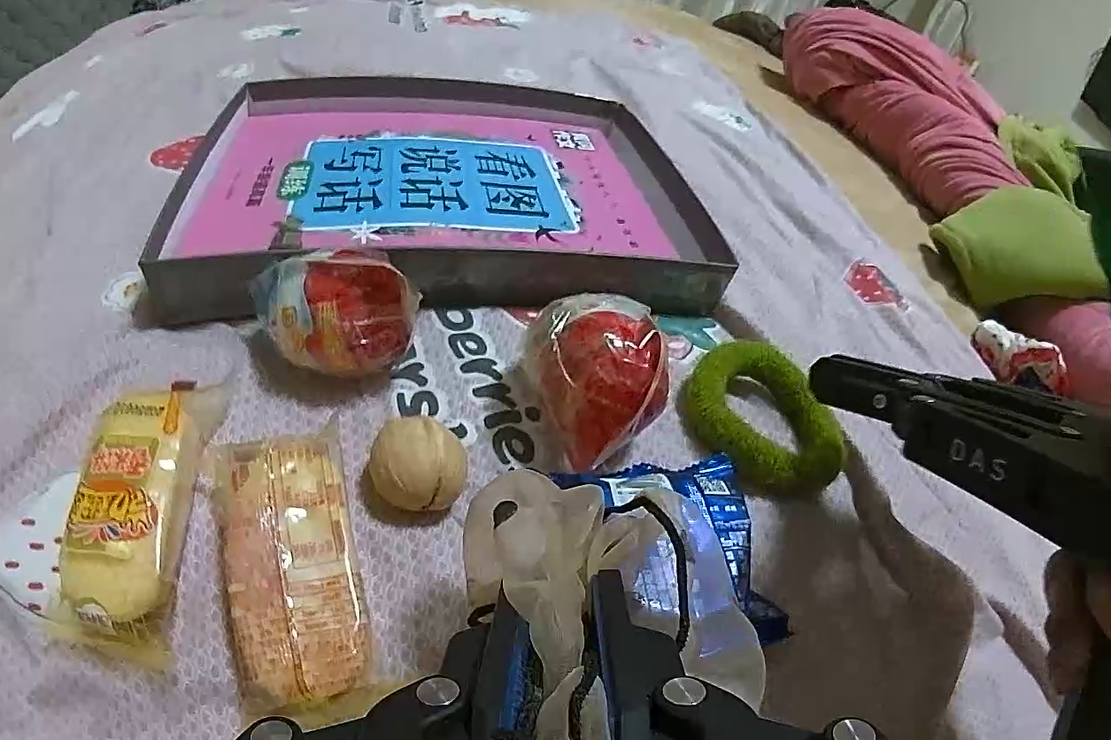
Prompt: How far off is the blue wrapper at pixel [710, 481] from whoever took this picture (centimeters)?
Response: Estimated at 19 centimeters.

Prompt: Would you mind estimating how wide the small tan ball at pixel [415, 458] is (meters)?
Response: My estimate is 0.03 meters.

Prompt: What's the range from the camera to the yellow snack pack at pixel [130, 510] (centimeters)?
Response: The yellow snack pack at pixel [130, 510] sits about 12 centimeters away.

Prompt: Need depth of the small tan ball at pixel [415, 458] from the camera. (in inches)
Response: Close to 7 inches.

